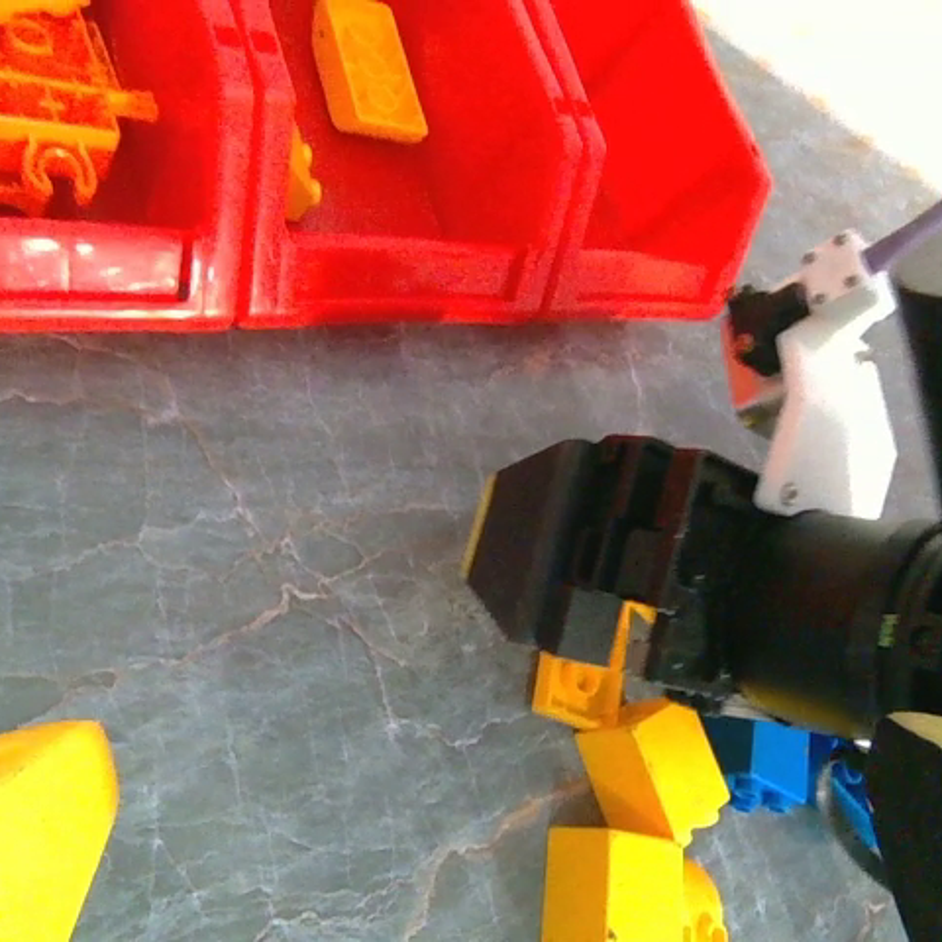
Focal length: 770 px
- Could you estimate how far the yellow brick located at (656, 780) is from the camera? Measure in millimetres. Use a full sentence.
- The yellow brick located at (656, 780) sits 254 mm from the camera.
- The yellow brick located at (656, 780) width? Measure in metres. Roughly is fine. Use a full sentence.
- The span of the yellow brick located at (656, 780) from edge to edge is 0.04 m.
